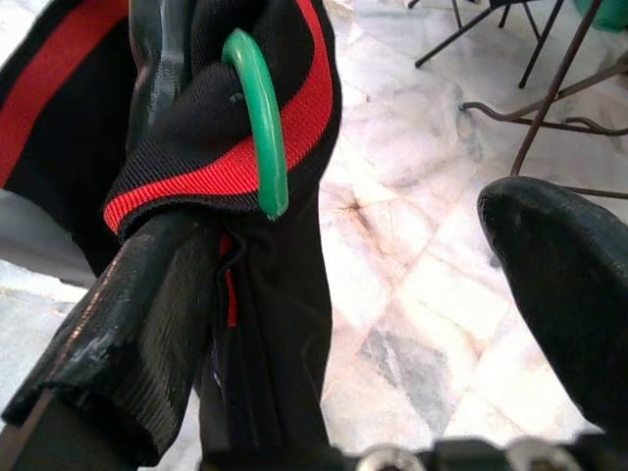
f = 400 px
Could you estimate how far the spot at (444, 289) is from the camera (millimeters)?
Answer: 955 mm
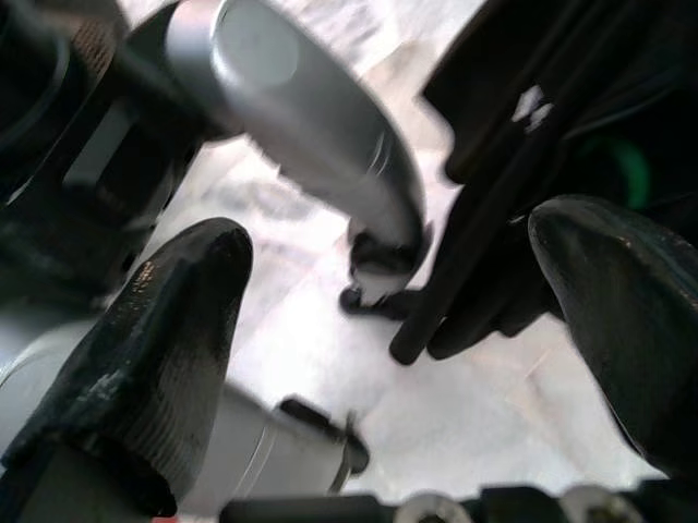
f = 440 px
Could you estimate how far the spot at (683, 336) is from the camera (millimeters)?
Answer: 63 mm
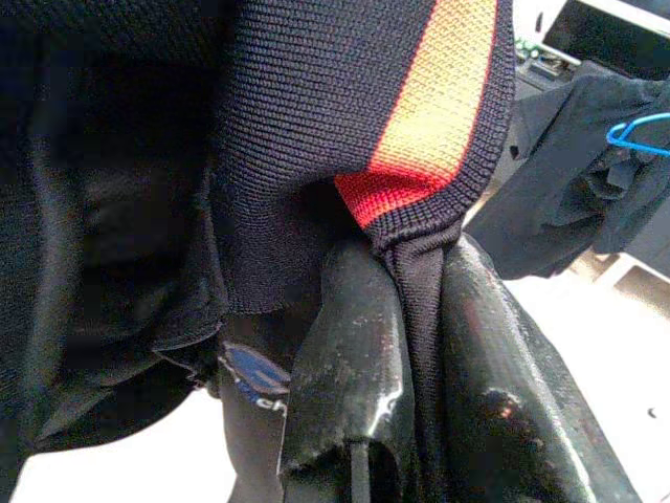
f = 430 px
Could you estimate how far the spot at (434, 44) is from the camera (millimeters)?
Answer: 67 mm
